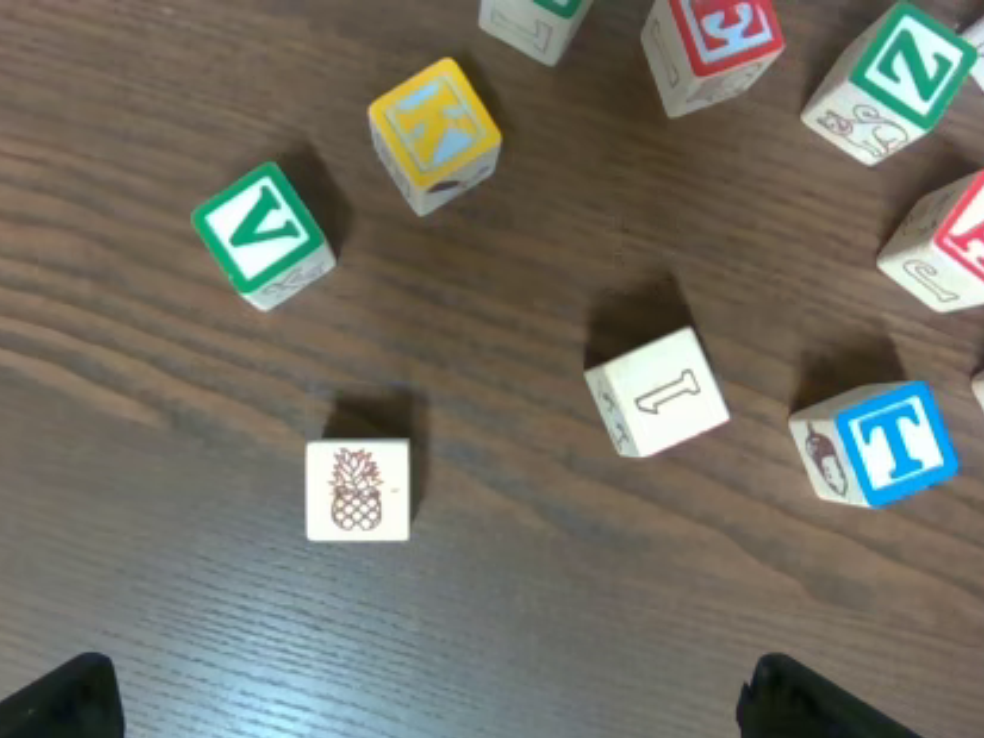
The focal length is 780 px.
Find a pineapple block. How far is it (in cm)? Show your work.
Pixel: (358, 467)
Edge pixels: (308, 493), (408, 489)
Span in the image = √((408 − 308)² + (493 − 489)²) = 100 px
Actual span ≈ 2.9 cm
Distance from the camera = focal length × actual span / span in the image = 780 × 2.9 / 100 = 22.6 cm
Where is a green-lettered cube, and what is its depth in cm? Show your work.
Pixel: (263, 236)
Edge pixels: (223, 266), (306, 210)
Span in the image = √((306 − 223)² + (266 − 210)²) = 100 px
Actual span ≈ 2.9 cm
Distance from the camera = focal length × actual span / span in the image = 780 × 2.9 / 100 = 22.6 cm
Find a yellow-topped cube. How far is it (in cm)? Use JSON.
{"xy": [437, 139], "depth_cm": 22.8}
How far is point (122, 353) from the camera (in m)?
0.26
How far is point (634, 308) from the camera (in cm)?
25.9
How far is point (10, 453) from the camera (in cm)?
25.9
